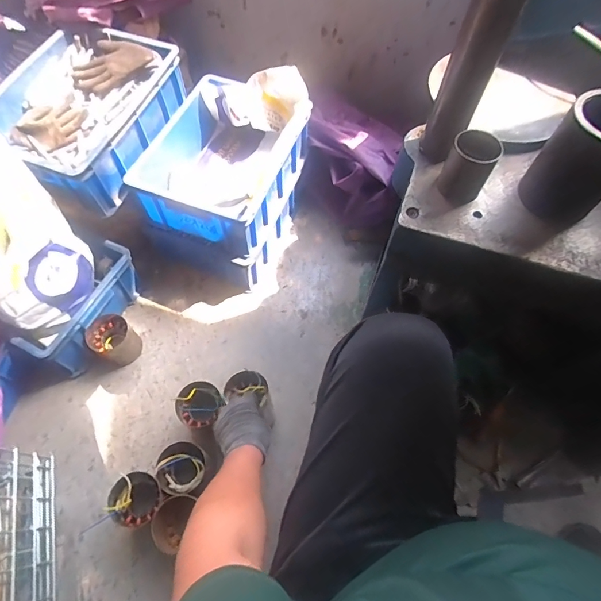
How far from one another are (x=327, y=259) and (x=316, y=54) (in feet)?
2.109

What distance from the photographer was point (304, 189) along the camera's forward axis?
45.03 inches

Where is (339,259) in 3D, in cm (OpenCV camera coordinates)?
(10.9, -11.3, 112.2)

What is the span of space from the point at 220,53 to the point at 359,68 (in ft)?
1.464

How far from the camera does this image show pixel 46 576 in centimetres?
65.1

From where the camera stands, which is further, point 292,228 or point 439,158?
point 292,228

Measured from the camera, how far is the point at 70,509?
2.666 feet

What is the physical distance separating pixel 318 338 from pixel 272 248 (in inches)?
11.43

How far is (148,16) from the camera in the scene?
3.351ft

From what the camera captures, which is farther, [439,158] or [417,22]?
[417,22]

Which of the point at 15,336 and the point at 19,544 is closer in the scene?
the point at 19,544

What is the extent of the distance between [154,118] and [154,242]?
0.935ft

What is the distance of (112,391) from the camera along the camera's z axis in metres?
0.927

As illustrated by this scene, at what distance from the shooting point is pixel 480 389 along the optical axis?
0.900 m

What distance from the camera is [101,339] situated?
93.0cm

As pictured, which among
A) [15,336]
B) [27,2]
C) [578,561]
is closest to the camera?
[578,561]

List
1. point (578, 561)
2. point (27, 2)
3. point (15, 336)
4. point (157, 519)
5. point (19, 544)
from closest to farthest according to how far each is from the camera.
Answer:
1. point (578, 561)
2. point (19, 544)
3. point (157, 519)
4. point (15, 336)
5. point (27, 2)

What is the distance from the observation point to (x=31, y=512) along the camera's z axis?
0.662 metres

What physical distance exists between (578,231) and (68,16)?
113.2 cm

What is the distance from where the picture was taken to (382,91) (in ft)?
4.156

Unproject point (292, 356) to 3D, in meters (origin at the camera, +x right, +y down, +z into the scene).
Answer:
(-0.020, 0.134, 0.970)

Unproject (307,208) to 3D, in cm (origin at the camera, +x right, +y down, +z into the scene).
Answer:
(1.9, -26.3, 116.7)

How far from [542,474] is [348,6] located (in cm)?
126.1
